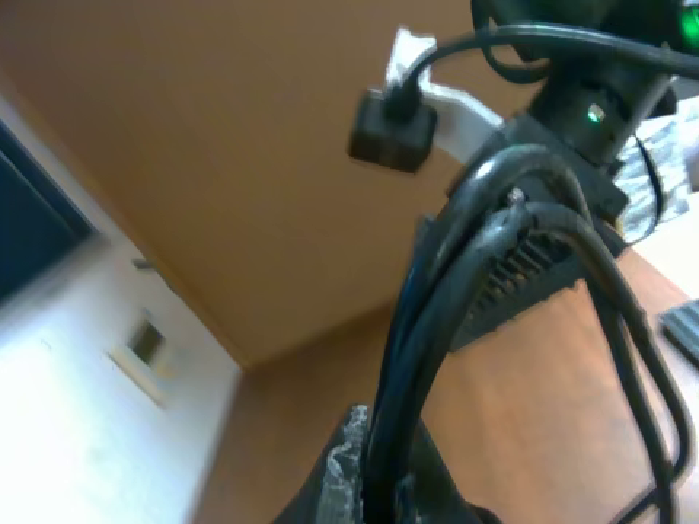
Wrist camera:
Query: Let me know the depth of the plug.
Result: about 23.0 centimetres
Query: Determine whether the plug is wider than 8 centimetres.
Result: no
